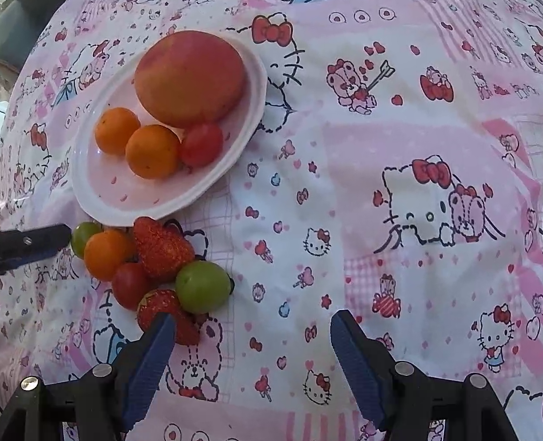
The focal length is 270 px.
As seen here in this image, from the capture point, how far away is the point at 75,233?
0.190 metres

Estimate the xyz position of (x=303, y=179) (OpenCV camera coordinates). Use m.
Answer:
(0.020, -0.026, 0.167)

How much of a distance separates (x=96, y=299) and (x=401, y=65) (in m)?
0.300

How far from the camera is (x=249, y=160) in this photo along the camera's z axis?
186 mm

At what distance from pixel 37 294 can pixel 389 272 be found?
1.090 feet

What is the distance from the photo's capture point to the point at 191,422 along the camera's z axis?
0.441 feet

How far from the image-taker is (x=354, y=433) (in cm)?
10.7

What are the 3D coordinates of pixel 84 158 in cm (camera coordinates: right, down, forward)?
(-18.1, -6.5, 21.8)

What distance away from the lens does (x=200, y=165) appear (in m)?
0.190

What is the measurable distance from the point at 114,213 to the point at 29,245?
75 millimetres

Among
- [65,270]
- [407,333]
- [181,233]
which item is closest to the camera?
[407,333]

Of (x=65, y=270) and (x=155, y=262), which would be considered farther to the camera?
(x=65, y=270)

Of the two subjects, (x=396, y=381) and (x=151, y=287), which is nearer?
(x=396, y=381)

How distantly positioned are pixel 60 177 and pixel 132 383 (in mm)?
292

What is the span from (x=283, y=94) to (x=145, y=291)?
0.561ft

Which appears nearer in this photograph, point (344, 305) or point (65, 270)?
point (344, 305)

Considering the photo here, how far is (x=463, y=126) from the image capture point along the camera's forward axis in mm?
140

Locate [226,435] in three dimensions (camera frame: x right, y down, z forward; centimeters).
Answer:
(-2.5, 12.7, 12.4)

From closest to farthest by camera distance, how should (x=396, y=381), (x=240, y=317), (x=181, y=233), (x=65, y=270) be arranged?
(x=396, y=381) < (x=240, y=317) < (x=181, y=233) < (x=65, y=270)

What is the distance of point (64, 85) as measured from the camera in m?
0.265

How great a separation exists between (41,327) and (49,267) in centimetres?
6.8

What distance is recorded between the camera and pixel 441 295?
0.389 ft

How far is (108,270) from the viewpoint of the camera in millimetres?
168
